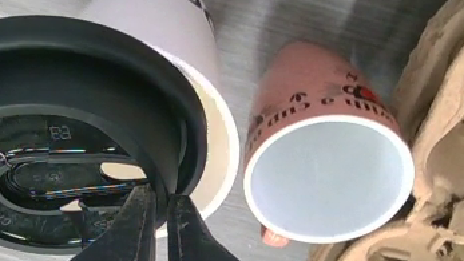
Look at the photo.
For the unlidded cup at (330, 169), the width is 7 cm.
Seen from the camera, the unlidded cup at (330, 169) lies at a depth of 25 cm.
